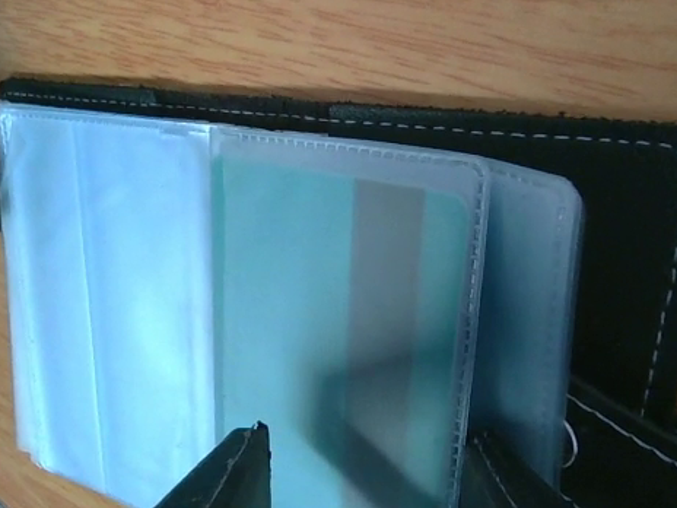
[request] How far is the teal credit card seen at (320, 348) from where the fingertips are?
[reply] 20 mm, roughly.
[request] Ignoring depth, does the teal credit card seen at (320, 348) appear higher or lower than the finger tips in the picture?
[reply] In the picture, the teal credit card seen at (320, 348) appears higher than the finger tips.
